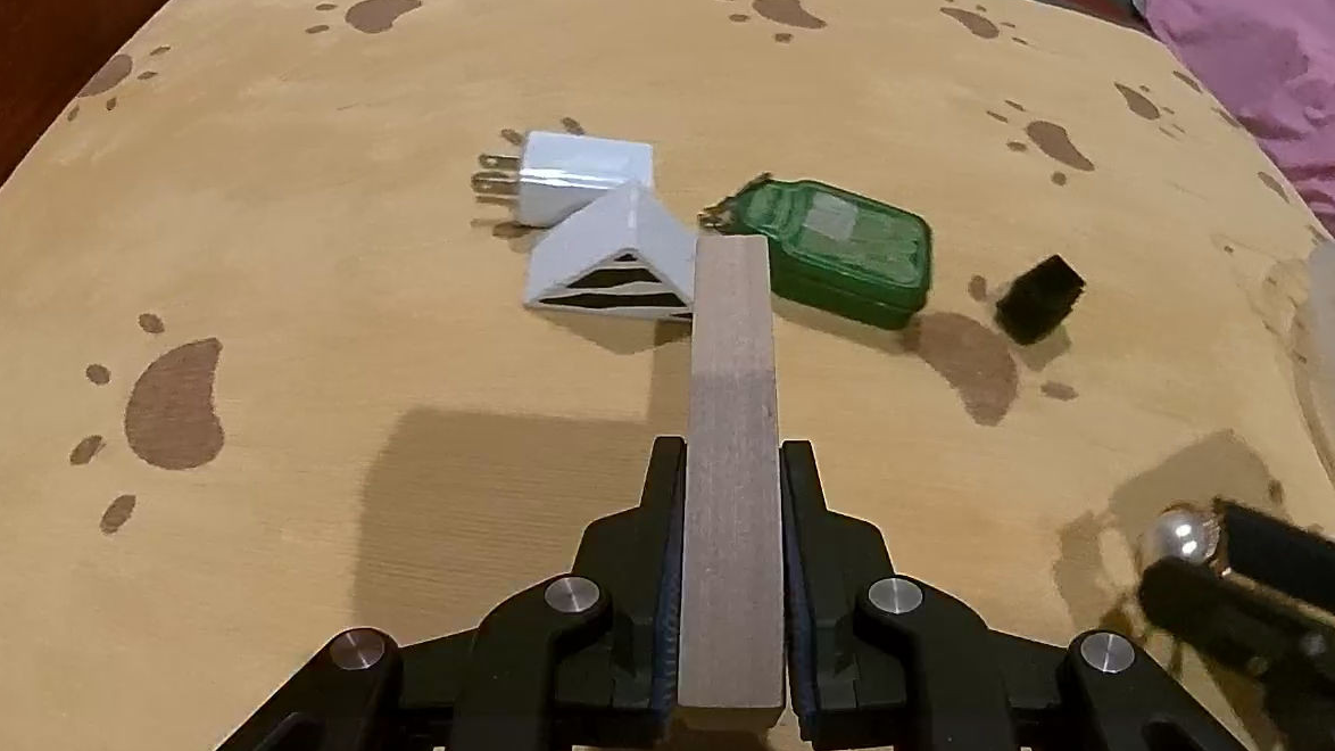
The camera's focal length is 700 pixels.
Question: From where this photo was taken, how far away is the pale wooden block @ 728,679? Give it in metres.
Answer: 0.084

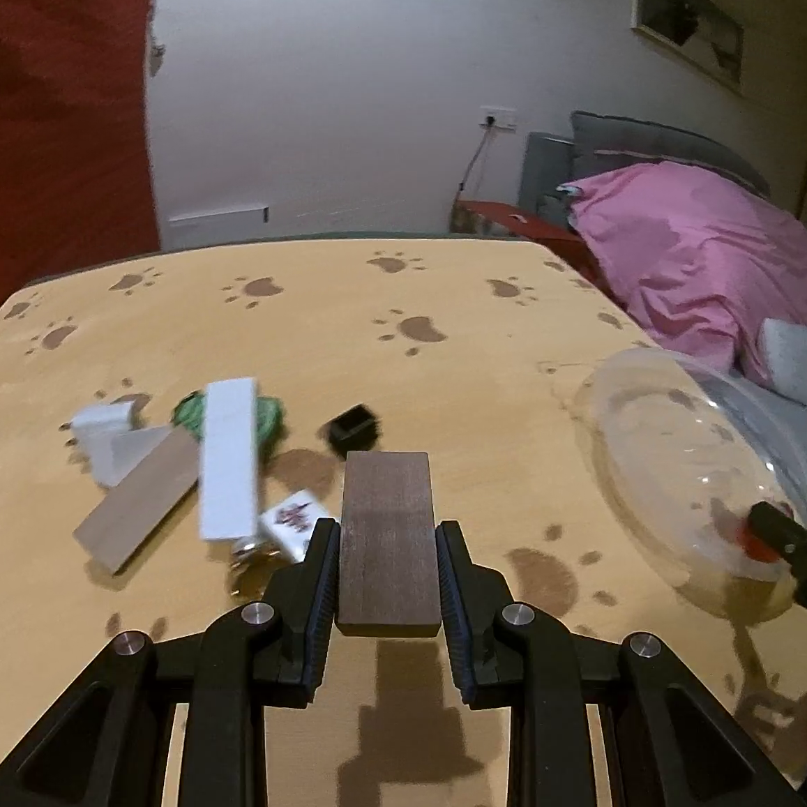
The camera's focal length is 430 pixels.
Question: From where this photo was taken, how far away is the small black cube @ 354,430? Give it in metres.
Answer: 0.243

